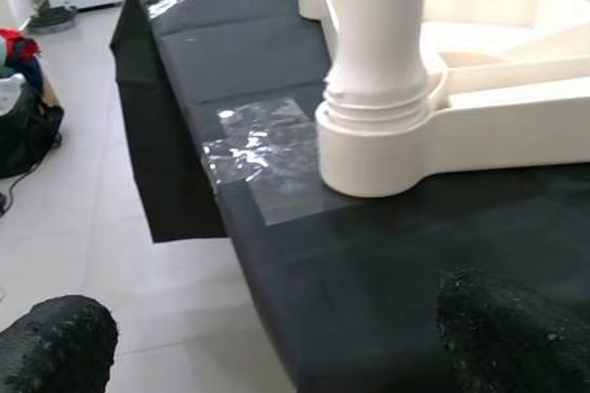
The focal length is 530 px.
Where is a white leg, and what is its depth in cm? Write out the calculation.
Location: (375, 98)
Edge pixels: (330, 73), (424, 73)
Span in the image = 424 - 330 = 94 px
Real span ~ 4.0 cm
Distance = focal length * real span / span in the image = 530 * 4.0 / 94 = 22.6 cm
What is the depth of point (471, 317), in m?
0.09
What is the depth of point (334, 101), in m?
0.24
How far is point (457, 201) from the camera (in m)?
0.24
